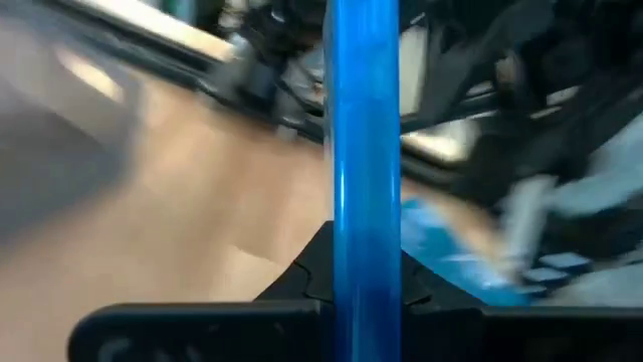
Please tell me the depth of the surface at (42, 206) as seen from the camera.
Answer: 232 millimetres.
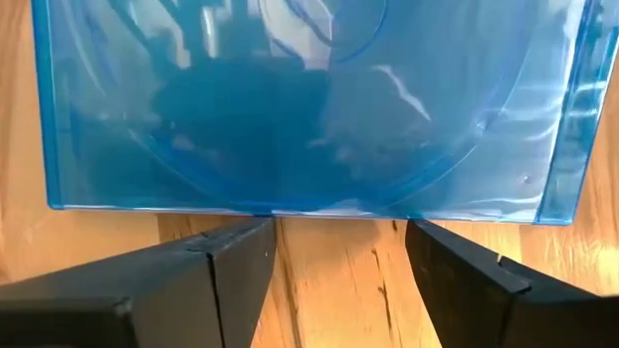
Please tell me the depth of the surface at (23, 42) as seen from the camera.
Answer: 101 millimetres.
